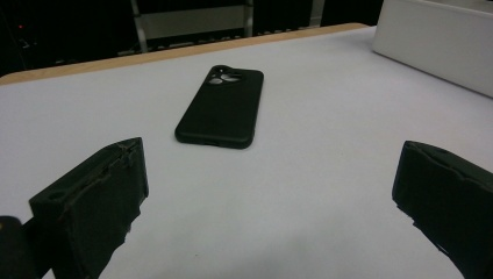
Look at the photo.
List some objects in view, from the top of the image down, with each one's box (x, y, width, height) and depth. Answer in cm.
- white box: [373, 0, 120, 96]; 35.1 cm
- black phone case: [174, 65, 90, 84]; 27.6 cm

